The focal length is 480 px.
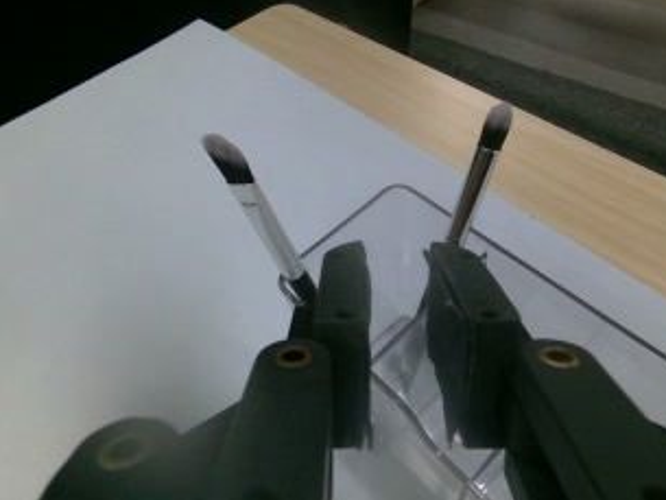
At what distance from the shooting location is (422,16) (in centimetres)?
163.6

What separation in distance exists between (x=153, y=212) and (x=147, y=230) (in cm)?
1.5

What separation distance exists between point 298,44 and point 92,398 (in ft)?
1.198

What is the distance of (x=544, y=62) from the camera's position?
138.9 cm

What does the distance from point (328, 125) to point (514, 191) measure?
0.470ft

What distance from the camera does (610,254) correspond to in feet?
0.923

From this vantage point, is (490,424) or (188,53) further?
(188,53)

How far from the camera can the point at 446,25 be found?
1.583m

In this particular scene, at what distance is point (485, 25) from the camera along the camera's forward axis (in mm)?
1546

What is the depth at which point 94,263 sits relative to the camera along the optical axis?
312 millimetres

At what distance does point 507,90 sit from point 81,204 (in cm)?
129.2

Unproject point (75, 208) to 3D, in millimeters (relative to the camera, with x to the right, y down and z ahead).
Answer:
(-183, -30, 345)

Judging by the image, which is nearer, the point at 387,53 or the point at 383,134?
the point at 383,134

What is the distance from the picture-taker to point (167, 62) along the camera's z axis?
1.454 ft

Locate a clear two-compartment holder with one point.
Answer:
(595,319)

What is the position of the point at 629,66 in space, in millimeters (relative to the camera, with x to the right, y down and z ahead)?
(855, -529, 1317)

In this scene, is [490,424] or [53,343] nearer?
[490,424]

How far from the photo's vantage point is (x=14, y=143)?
40.4cm
